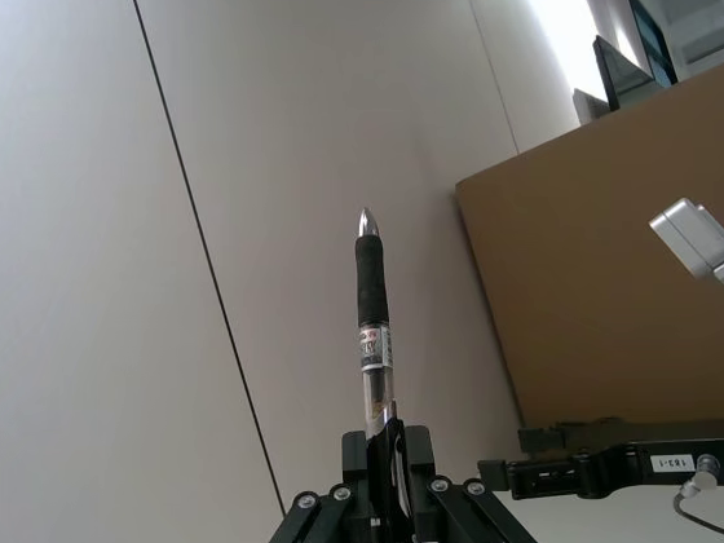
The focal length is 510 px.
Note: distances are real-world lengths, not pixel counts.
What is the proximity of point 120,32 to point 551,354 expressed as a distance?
82.9 centimetres

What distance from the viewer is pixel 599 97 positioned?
2.039 meters

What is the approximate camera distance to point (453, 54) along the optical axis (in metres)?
1.172

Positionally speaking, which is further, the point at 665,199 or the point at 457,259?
the point at 457,259

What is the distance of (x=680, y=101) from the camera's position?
29.37 inches

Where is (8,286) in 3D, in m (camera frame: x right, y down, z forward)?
(-0.308, 0.013, 0.441)

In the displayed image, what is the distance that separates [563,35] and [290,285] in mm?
1711

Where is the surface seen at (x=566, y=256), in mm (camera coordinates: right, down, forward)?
(358, -26, 885)

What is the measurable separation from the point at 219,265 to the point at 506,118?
971 millimetres

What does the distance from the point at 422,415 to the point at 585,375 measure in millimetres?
318

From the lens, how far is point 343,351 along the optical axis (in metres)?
0.707

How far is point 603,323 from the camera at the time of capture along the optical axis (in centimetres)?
85.9

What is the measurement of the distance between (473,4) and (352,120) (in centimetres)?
73.7

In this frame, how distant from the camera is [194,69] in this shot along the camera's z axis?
2.094 feet

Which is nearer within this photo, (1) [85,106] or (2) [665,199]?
(1) [85,106]

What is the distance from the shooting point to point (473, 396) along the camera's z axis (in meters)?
0.907

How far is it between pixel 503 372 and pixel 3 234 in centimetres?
84.5

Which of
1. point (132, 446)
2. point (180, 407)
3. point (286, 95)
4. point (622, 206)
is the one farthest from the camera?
point (622, 206)

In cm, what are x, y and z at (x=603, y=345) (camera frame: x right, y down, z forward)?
(41.3, 12.7, 86.4)

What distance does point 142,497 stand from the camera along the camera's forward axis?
1.564 feet

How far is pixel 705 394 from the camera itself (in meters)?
0.773

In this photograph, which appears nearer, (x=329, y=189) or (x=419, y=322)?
(x=329, y=189)

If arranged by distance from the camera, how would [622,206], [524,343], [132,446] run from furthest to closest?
[524,343], [622,206], [132,446]
